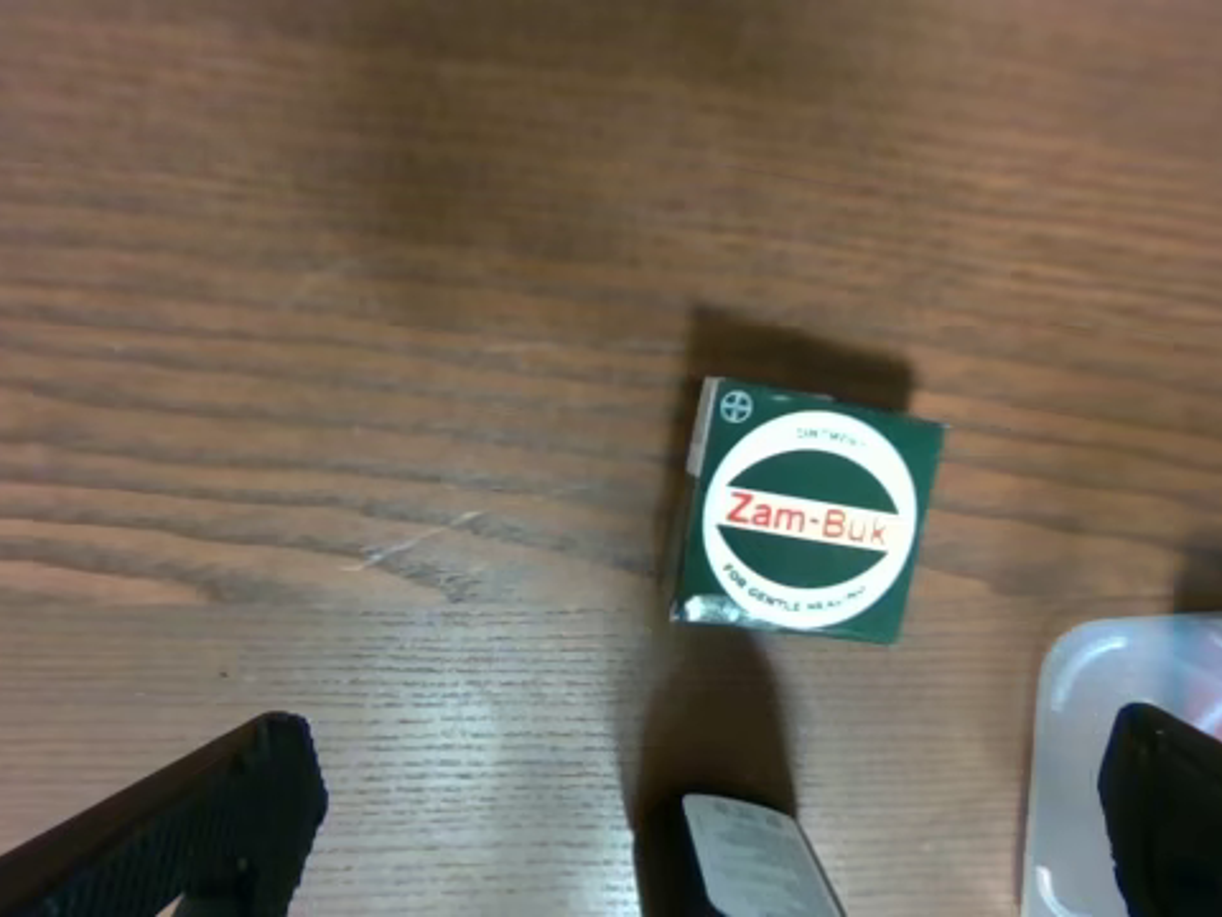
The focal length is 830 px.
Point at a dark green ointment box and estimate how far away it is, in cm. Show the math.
Position in the image: (813, 467)
Edge pixels: (783, 628), (825, 398)
Size in the image = √((825 - 783)² + (628 - 398)²) = 234 px
Real size ≈ 5.9 cm
Distance = focal length × real size / size in the image = 830 × 5.9 / 234 = 20.9 cm
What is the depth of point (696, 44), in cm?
21.4
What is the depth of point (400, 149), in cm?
20.7
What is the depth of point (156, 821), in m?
0.069
